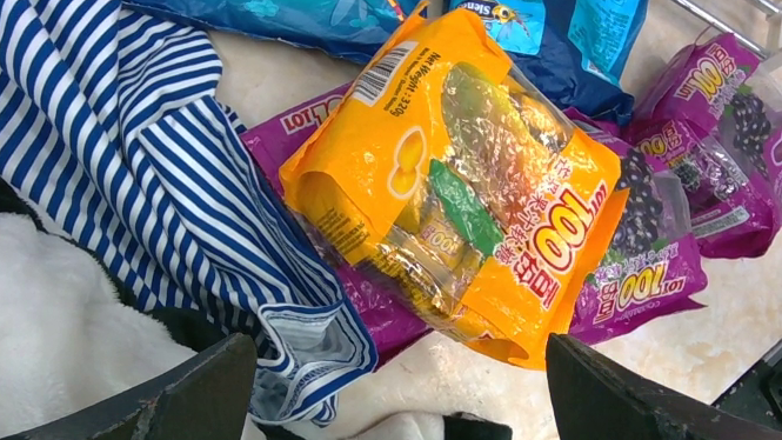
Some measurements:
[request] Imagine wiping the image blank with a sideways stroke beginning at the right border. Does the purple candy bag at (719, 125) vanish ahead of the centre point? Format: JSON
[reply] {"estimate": "yes"}
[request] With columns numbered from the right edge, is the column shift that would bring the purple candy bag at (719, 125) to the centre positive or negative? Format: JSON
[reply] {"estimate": "positive"}
